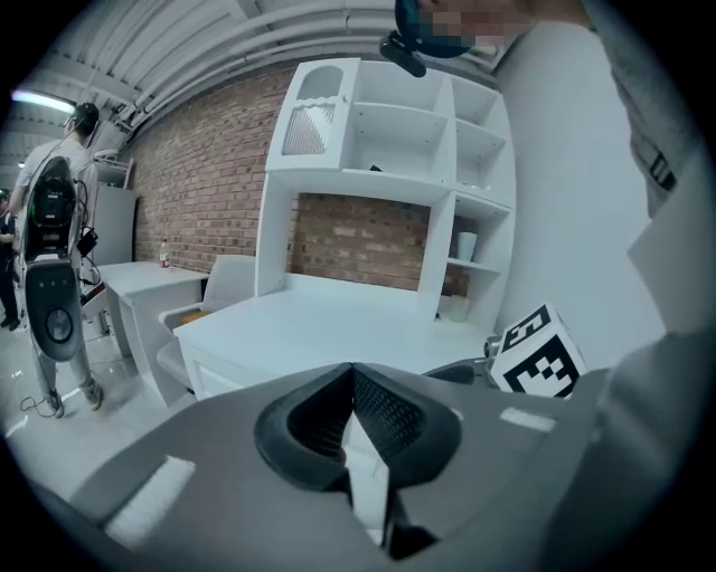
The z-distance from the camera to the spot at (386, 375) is 86 millimeters.
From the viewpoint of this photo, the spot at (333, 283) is 826 millimeters away.
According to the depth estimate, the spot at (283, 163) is 527 millimeters from the camera.
